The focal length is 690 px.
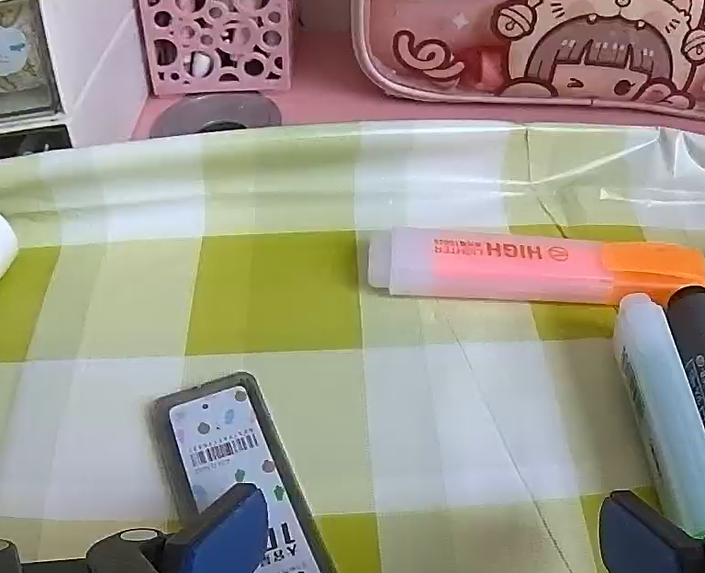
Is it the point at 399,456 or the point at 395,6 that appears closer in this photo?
the point at 399,456

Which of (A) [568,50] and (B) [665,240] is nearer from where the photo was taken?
(B) [665,240]

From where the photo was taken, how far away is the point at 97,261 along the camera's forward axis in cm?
24.0

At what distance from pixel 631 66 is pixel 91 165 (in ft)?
0.753

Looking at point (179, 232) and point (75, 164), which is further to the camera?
point (179, 232)

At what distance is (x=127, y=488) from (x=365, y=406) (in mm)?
73

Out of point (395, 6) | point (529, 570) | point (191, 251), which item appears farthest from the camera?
point (395, 6)

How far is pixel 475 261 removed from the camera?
0.219 metres

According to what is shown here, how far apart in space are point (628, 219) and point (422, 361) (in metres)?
0.109

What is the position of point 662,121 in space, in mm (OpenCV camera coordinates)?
(145, -81, 298)

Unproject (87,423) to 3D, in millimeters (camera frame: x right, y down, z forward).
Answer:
(-80, 39, 193)

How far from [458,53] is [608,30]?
66mm

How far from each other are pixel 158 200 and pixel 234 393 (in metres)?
0.088

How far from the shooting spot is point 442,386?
0.662ft

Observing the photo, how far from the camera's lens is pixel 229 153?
23.4 cm

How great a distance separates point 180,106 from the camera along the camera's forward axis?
31.2 centimetres

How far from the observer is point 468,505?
0.174 metres

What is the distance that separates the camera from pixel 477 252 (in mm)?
221

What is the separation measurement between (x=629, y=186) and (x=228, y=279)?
0.526ft

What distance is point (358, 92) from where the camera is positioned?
31.7cm

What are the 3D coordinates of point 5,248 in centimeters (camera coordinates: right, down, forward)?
(-12.6, -1.6, 22.7)

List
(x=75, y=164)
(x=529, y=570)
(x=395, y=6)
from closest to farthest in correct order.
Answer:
1. (x=529, y=570)
2. (x=75, y=164)
3. (x=395, y=6)

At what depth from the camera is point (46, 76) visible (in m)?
0.207
